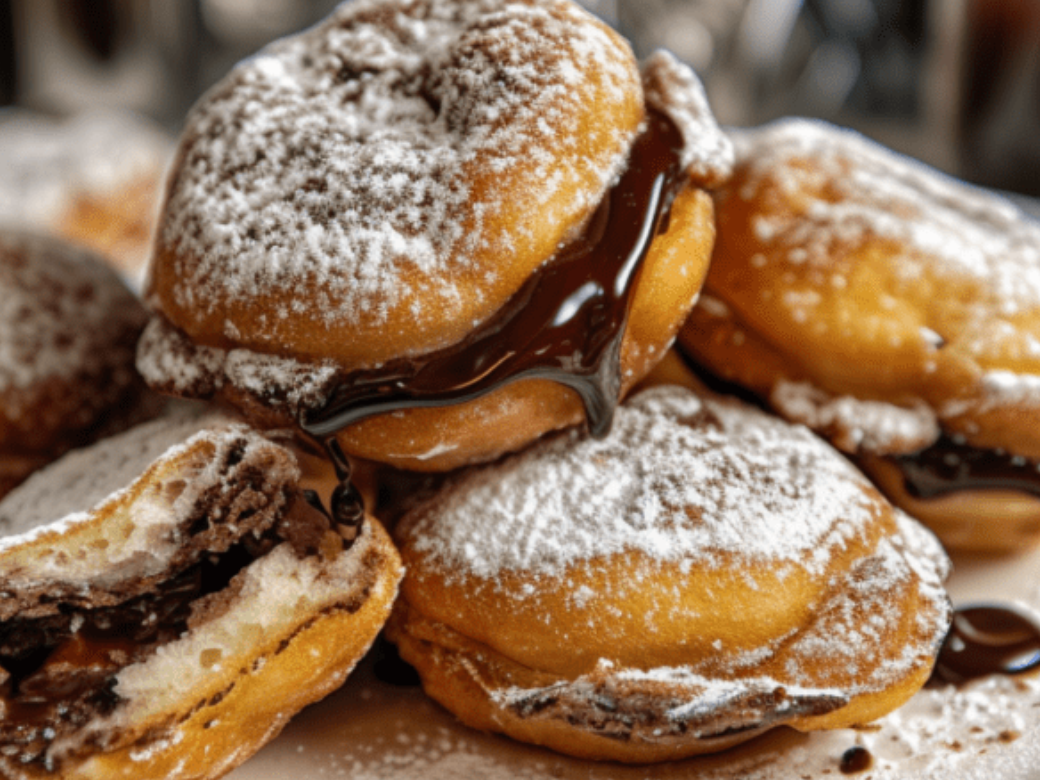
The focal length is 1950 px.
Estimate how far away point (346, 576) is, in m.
0.237
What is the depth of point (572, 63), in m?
0.252
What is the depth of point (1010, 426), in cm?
26.6
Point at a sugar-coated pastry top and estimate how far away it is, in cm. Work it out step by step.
Pixel: (668, 588)
Endpoints: (401, 593), (941, 583)
Size in the image = sqrt((941 - 401)^2 + (593 - 583)^2) = 540 px
Real size: about 6.7 cm
Distance = focal length * real size / size in the image = 1950 * 6.7 / 540 = 24.2 cm
